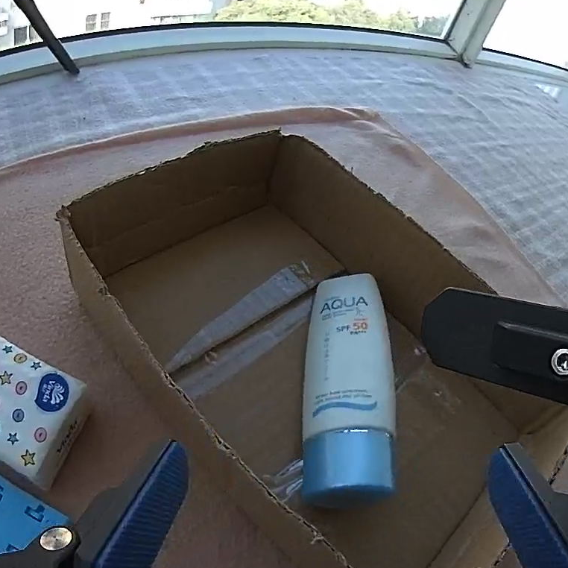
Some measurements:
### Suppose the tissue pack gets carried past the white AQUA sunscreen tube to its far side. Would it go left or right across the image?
right

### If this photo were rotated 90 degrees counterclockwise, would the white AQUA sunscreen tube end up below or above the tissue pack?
above

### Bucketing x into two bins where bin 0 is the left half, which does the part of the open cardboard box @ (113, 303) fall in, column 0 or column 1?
column 0

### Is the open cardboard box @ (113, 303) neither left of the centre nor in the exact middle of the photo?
no

